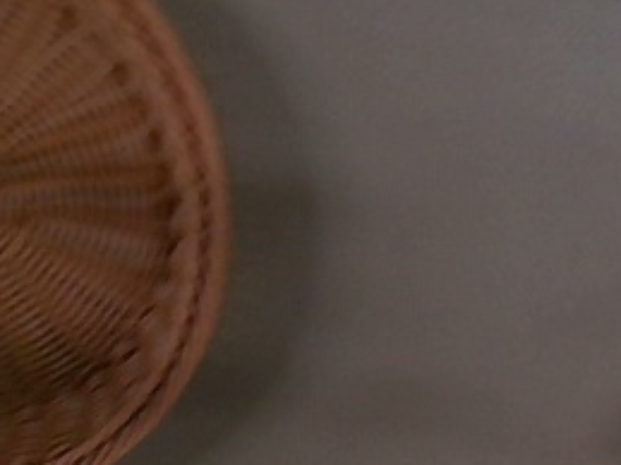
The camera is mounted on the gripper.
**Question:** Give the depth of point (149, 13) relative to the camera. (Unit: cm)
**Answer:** Point (149, 13) sits about 42.5 cm away.

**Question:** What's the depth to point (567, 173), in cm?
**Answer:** Around 45.5 cm.

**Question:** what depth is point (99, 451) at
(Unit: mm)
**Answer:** It's 451 mm away.

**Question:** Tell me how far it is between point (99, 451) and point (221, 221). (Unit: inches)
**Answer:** Looks like 4.9 in.

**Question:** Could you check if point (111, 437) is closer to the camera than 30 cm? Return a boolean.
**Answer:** false

